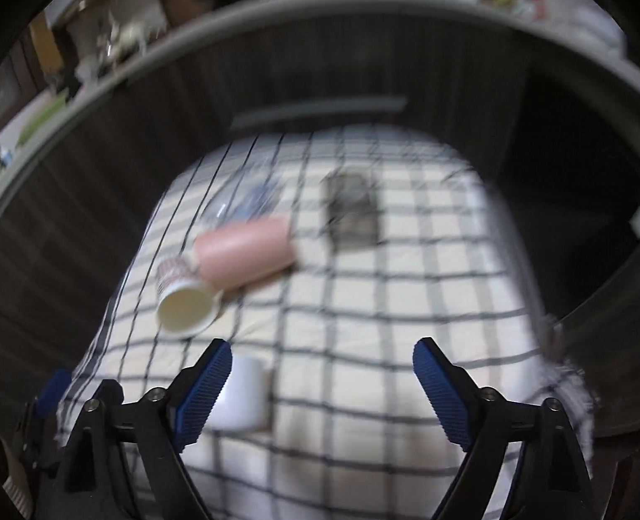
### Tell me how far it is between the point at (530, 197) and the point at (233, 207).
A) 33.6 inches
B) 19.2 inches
A

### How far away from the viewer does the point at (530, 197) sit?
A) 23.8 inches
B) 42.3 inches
A

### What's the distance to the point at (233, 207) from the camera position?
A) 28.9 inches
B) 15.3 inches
B

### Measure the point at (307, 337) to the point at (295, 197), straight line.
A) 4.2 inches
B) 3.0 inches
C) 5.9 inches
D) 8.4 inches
D

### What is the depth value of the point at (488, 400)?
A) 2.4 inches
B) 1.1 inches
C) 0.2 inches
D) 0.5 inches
A

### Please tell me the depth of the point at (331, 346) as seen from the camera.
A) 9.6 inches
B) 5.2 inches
A

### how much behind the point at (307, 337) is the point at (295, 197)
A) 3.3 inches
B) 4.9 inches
B

